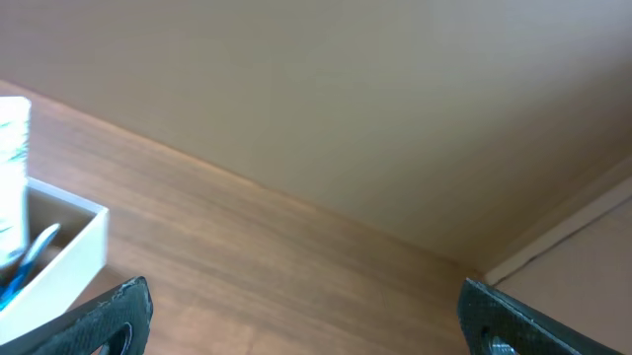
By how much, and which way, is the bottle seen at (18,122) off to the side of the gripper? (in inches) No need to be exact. left by 10
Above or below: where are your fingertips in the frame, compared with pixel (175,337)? above
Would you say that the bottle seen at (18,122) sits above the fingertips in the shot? yes
